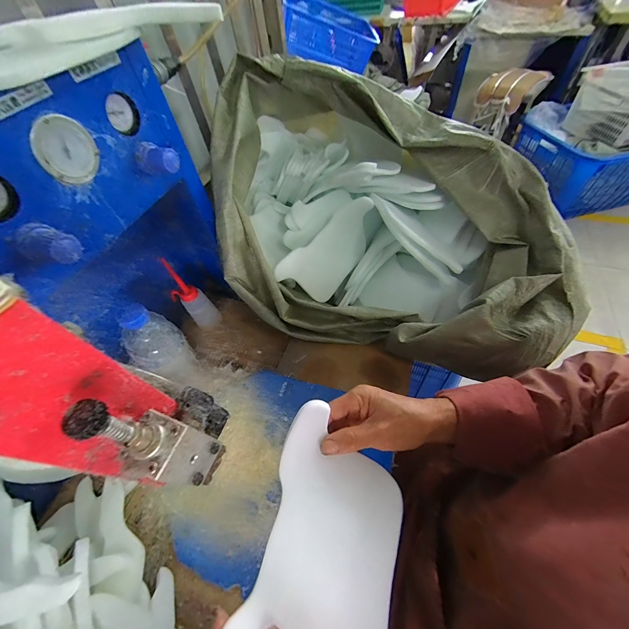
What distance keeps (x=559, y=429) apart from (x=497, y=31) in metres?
2.305

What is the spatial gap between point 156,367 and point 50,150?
1.078ft

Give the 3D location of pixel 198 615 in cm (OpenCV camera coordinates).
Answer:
(-14.6, 38.1, 36.9)

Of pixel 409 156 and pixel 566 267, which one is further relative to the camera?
pixel 409 156

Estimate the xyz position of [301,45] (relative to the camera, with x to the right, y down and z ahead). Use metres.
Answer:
(-0.082, -1.715, 1.861)

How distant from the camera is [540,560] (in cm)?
24.9

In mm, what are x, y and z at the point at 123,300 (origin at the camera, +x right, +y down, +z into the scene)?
(-326, -25, 499)

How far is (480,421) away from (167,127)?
519mm

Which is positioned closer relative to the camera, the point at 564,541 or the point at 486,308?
the point at 564,541

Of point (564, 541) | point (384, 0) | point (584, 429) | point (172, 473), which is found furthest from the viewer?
point (384, 0)

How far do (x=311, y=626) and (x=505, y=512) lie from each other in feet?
0.708

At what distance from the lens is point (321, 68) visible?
1.635 ft

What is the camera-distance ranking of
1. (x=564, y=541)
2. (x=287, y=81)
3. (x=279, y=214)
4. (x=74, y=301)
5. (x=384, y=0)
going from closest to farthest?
(x=564, y=541) < (x=74, y=301) < (x=287, y=81) < (x=279, y=214) < (x=384, y=0)

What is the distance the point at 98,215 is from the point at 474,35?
2.340 meters

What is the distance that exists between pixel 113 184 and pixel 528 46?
249.9 cm

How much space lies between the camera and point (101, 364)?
16.5cm

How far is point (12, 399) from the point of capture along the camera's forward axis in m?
0.129

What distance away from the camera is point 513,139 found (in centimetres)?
216.4

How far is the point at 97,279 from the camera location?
452 mm

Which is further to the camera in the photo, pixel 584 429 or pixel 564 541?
pixel 584 429

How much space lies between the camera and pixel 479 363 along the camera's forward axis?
452 mm

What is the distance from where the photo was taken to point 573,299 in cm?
44.6

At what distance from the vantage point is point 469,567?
344mm
